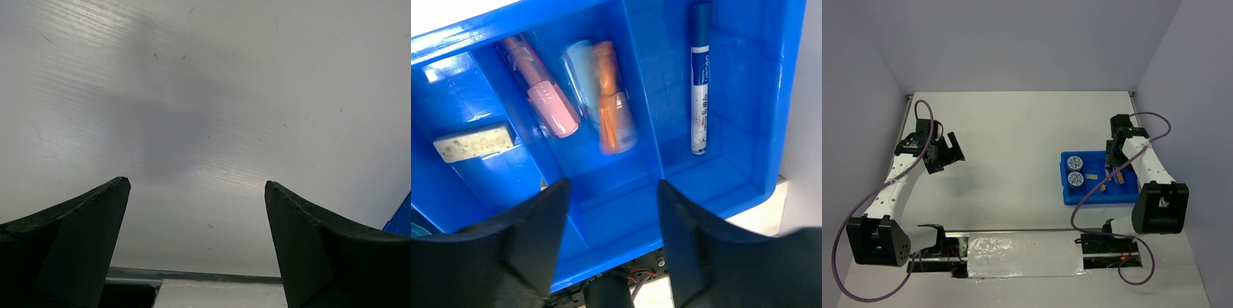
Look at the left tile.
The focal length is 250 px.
which of point (395,229) and point (38,14) does the camera see from farther away
Answer: point (395,229)
depth of the blue tray at (401,220)
Answer: 0.413 m
Depth reading at point (191,194)?
Answer: 0.307 m
which one closer to camera, point (285,63) or point (306,172)?
Answer: point (285,63)
How far is point (297,48) from me, looking through this camera?
Answer: 0.265 m
Estimate, in the real 3D scene, the distance from point (191,194) to the blue tray at (401,220).
Answer: 0.363 m
What depth would a depth sensor at the camera report for point (235,42)?
Answer: 0.247 m
how far point (306,172) from point (285,63)
Answer: 0.148 m
